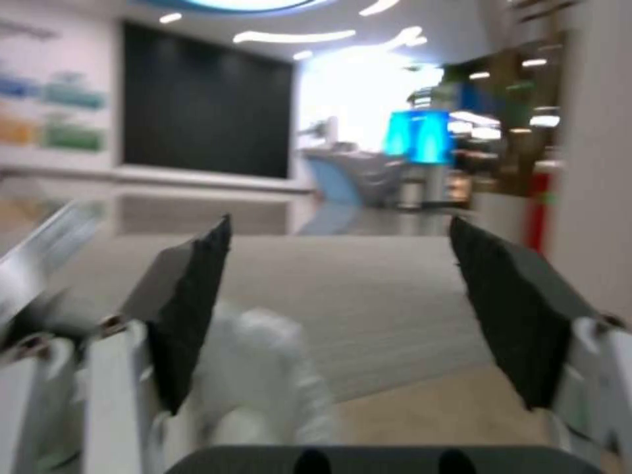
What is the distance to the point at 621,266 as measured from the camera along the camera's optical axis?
104.4 centimetres

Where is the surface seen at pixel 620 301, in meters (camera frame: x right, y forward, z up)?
(1.012, 1.050, -0.152)

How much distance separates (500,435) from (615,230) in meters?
0.714

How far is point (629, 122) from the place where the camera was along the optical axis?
1.018 meters

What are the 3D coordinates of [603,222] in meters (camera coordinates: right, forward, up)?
(0.989, 1.085, 0.048)

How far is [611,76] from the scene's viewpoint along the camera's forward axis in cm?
105.6

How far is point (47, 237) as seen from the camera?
0.226m

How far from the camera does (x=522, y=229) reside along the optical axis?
4.973 feet

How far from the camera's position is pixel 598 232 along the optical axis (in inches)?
43.29

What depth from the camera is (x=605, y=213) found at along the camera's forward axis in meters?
1.078

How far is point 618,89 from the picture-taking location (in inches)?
40.98

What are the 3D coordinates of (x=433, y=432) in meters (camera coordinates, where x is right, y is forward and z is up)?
(0.296, 0.802, -0.363)

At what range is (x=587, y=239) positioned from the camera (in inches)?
44.34
